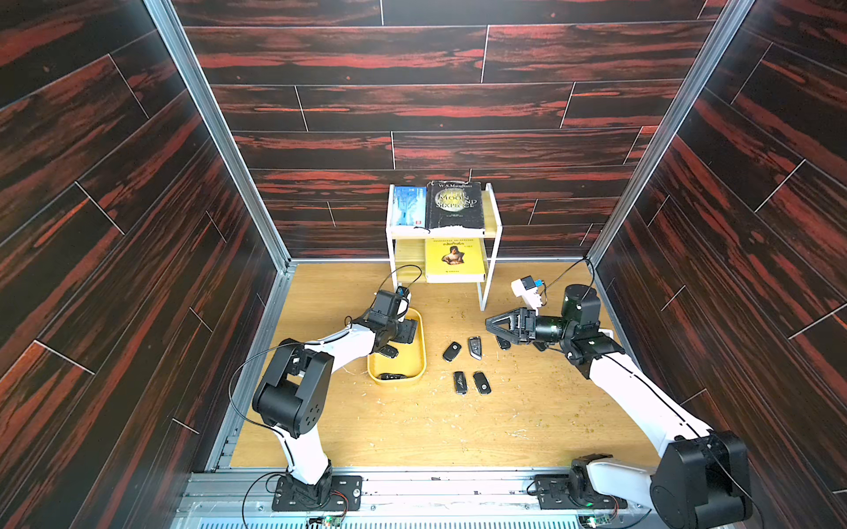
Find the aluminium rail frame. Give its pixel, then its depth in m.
(488, 496), 0.766 m
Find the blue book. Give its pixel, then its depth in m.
(411, 214), 0.863 m
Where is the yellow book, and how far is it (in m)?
(447, 260), 0.966 m
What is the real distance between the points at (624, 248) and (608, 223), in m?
0.10
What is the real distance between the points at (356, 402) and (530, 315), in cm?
53.7
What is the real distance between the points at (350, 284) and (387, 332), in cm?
47.7
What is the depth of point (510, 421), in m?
0.86
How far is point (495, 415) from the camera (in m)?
0.87
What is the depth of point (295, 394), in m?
0.50
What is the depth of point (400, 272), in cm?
97.3
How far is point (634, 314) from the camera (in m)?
1.03
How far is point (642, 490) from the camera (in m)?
0.51
